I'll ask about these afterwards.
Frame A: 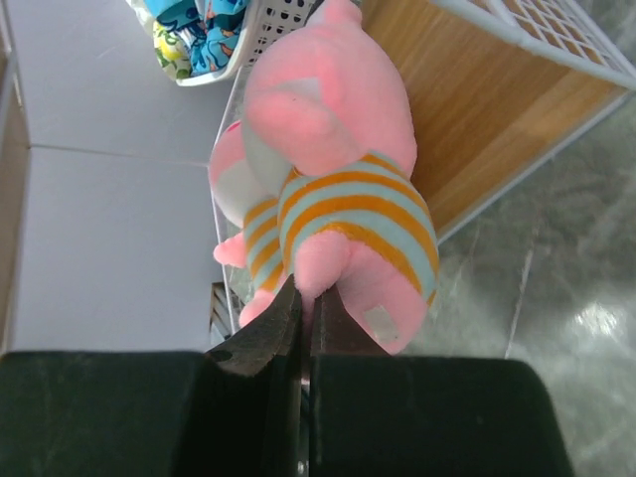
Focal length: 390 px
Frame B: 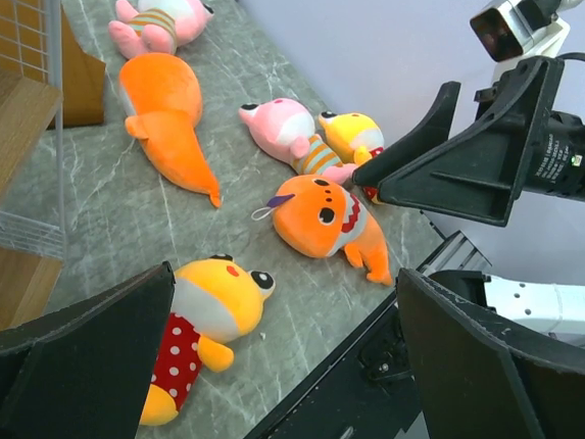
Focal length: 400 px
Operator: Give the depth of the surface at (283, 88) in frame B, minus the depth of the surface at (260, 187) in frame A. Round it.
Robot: 49 centimetres.
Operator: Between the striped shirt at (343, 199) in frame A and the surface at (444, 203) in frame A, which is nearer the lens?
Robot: The striped shirt at (343, 199) in frame A.
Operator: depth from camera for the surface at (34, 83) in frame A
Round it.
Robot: 50 centimetres.
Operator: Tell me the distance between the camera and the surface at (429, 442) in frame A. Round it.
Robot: 3 centimetres.
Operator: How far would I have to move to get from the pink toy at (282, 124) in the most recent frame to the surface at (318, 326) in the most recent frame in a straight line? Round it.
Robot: 30 centimetres.
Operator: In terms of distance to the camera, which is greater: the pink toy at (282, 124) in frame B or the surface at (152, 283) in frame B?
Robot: The pink toy at (282, 124) in frame B.
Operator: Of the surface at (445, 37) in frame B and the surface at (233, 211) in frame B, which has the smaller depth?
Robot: The surface at (233, 211) in frame B.
